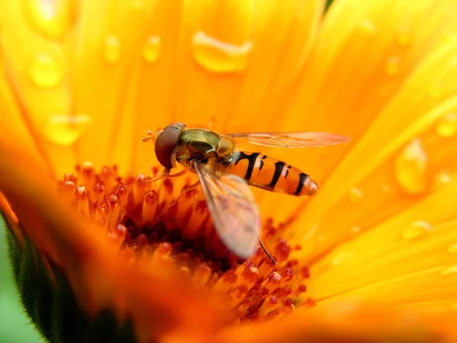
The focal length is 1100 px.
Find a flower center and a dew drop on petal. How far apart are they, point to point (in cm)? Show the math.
Flower center: at (188, 238), depth ≈ 6.4 cm
Dew drop on petal: at (219, 53), depth ≈ 6.6 cm
Offset across the image ≈ 1.1 cm
Depth offset = 6.6 − 6.4 = 0.2 cm
Total distance = √(offset across the image² + depth offset²) = √(1.1² + 0.2²) = 1.1 cm
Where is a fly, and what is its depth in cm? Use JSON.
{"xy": [237, 174], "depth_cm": 6.1}
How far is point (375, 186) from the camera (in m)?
0.064
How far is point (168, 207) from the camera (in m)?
0.063
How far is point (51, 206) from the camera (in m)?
0.040
